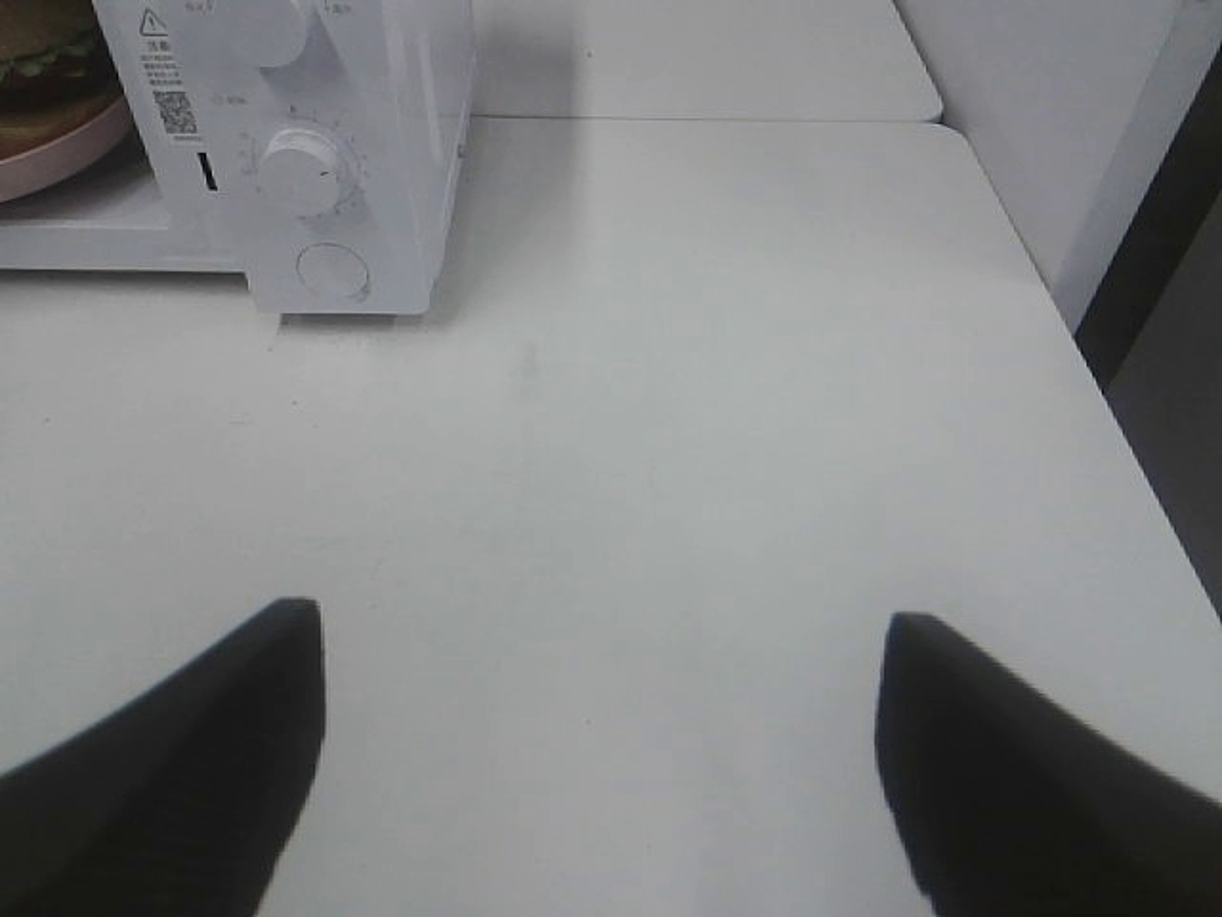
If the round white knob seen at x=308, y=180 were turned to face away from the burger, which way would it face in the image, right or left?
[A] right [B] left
A
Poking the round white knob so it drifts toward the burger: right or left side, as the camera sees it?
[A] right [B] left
A
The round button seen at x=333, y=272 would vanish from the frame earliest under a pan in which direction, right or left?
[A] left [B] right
B
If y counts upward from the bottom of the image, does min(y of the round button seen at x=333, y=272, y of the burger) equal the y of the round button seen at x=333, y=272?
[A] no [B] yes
B
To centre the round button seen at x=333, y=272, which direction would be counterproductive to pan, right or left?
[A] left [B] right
B
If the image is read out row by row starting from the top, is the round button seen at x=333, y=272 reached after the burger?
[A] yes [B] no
A
